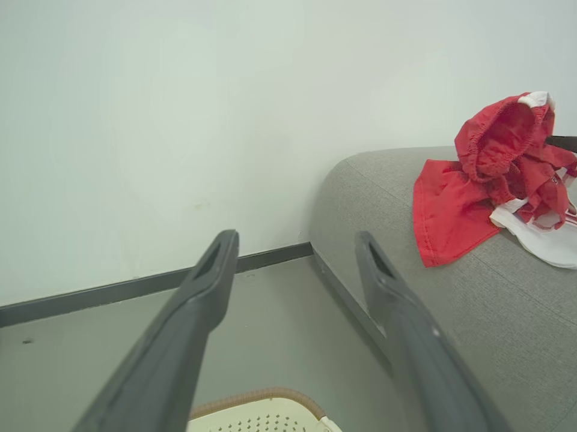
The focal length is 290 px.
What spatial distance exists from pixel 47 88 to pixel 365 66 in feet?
1.788

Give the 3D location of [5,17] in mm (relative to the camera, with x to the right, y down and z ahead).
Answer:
(-351, -248, 351)

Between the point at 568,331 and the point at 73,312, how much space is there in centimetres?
80.6

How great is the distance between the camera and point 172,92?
47.8 centimetres

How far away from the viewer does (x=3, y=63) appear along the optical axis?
1.219 feet

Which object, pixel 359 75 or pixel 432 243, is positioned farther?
pixel 359 75

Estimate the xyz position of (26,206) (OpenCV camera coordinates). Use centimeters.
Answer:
(-42.4, -1.5, 46.6)

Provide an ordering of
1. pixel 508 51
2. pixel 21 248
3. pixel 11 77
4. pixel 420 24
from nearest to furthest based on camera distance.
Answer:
pixel 11 77 < pixel 21 248 < pixel 420 24 < pixel 508 51

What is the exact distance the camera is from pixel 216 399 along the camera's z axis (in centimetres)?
47.8

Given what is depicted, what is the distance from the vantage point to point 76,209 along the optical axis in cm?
50.2

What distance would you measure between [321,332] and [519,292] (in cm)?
38.7

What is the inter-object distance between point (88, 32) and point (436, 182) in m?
0.537

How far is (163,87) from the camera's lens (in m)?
0.469

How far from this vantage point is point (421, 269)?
1.361ft

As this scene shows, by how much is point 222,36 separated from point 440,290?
502 mm

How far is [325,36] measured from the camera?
535 millimetres

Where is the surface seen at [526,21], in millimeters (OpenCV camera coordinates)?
(598, -492, 705)

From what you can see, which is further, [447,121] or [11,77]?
[447,121]

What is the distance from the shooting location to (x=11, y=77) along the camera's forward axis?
15.09 inches

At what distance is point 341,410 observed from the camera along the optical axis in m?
0.483

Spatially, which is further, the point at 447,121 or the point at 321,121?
the point at 447,121

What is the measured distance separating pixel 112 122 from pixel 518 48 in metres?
0.971

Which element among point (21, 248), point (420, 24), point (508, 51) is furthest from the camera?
point (508, 51)
